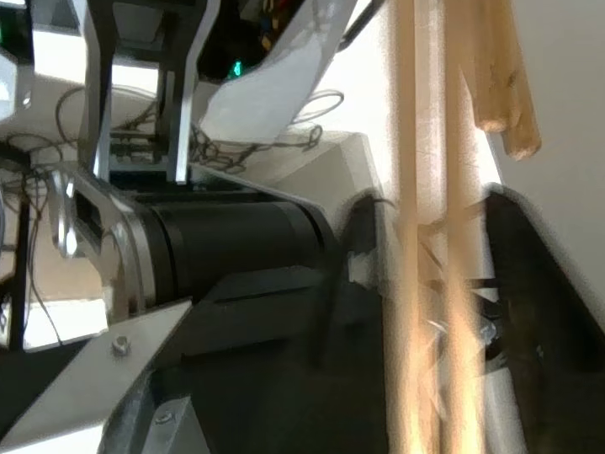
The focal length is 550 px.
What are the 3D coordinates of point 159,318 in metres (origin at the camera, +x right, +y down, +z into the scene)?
(-0.084, 0.055, 0.336)

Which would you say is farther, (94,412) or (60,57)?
(60,57)

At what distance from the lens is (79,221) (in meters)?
0.624

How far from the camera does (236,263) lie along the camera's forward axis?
1.342 ft

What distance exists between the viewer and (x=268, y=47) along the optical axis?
2.424ft

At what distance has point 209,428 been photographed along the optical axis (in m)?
0.302

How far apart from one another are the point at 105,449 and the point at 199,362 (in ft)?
0.218

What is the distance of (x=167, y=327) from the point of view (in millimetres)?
334

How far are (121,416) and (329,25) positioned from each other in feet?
1.806

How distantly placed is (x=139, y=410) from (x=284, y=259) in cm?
15.2

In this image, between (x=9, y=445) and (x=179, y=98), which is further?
(x=179, y=98)

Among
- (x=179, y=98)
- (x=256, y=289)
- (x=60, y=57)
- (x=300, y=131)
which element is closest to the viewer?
(x=256, y=289)

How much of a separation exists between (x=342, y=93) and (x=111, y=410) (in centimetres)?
111.5

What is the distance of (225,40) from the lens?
30.81 inches

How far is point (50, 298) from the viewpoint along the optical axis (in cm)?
135.6

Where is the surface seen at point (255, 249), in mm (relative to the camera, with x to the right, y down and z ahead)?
(-35, 18, 419)

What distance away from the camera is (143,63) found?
0.666 meters

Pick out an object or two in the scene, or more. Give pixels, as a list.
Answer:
- chopsticks [432,292]
